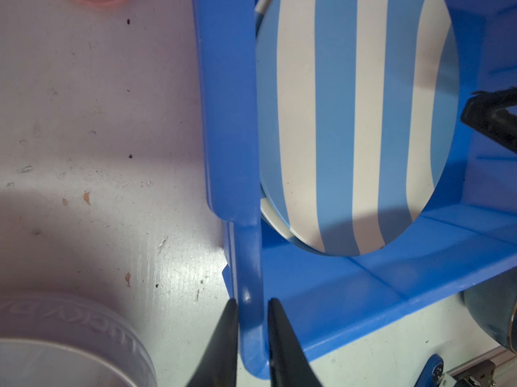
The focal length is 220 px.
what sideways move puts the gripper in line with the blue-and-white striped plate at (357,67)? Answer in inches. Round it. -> Right: 3 inches.
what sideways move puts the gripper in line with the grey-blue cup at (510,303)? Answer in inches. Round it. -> Right: 13 inches.
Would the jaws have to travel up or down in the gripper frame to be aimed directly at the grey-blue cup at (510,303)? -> Down.
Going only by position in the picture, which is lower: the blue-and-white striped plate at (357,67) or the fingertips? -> The fingertips.
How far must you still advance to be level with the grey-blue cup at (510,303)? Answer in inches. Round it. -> 5 inches.
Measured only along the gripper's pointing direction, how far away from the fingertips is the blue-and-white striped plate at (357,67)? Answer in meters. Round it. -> 0.11 meters.
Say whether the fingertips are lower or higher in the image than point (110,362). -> Higher.
